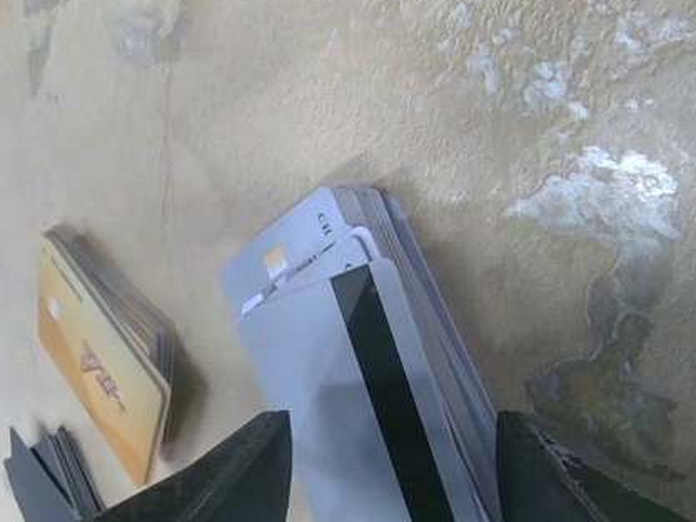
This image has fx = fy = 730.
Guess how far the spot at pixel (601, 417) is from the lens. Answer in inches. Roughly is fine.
Roughly 5 inches from the viewpoint.
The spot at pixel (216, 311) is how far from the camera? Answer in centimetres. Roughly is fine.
23 centimetres, roughly.
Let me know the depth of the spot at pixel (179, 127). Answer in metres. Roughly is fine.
Approximately 0.22 metres.
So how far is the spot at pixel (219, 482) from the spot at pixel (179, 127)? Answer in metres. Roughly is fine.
Somewhere around 0.14 metres.
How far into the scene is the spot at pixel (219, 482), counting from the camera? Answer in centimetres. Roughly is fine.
That's 10 centimetres.
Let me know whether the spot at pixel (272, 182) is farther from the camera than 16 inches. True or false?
False.
